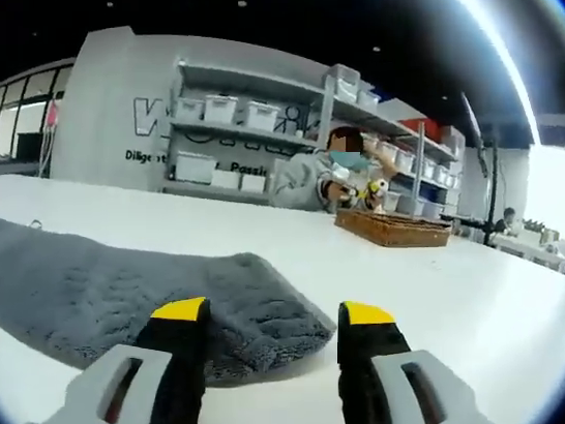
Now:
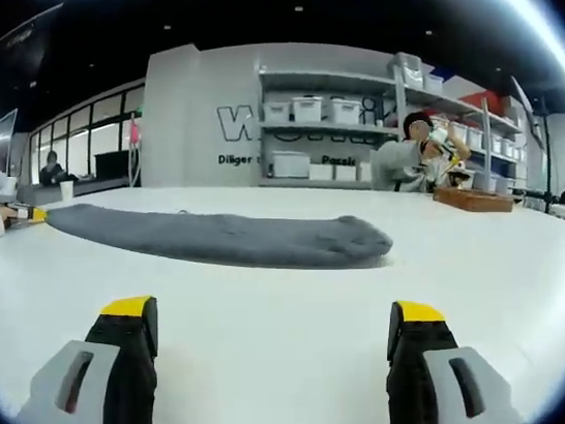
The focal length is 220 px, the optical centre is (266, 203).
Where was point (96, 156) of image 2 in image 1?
[19, 135]
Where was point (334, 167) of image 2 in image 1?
[242, 175]
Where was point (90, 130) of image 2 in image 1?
[20, 106]
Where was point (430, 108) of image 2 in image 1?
[360, 125]
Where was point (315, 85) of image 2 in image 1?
[238, 85]
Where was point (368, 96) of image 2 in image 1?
[294, 105]
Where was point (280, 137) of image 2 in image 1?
[190, 137]
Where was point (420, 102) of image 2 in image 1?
[350, 119]
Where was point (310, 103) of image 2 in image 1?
[224, 103]
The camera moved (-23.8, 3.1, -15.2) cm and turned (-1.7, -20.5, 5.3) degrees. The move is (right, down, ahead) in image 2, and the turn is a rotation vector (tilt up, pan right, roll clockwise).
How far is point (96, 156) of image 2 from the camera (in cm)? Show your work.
Same point in image 1: (19, 135)
Lens distortion: too large to triangulate
Depth by eye ~ 321.5 cm
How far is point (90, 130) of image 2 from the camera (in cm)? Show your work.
Same point in image 1: (20, 106)
Lens distortion: too large to triangulate
Depth by eye ~ 334.1 cm
